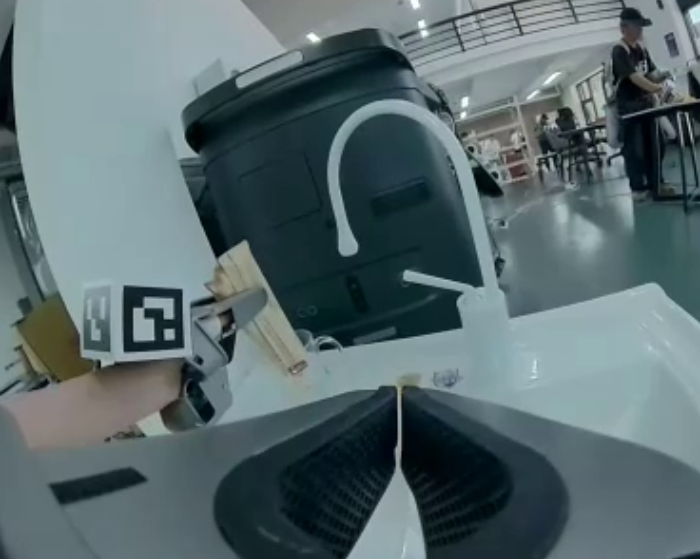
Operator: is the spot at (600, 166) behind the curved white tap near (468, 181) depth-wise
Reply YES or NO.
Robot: YES
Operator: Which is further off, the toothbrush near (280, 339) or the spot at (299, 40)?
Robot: spot at (299, 40)
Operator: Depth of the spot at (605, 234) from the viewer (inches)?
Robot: 58.2
